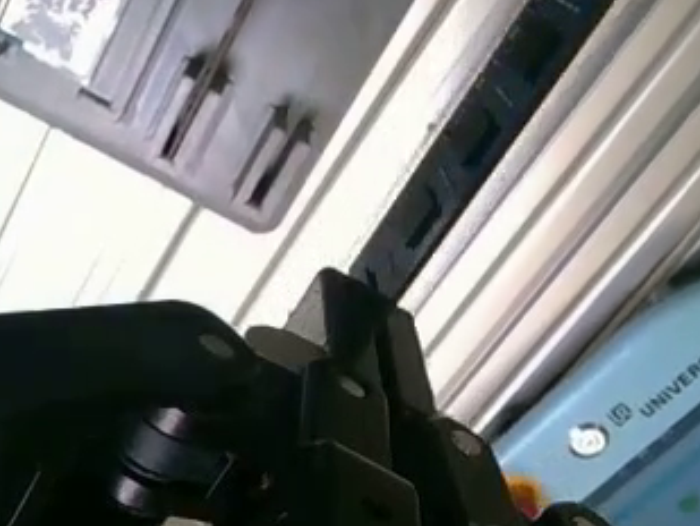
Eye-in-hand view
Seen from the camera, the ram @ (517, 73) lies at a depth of 155 mm.
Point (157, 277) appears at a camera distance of 378 mm.
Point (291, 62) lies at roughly 336 mm from the camera.
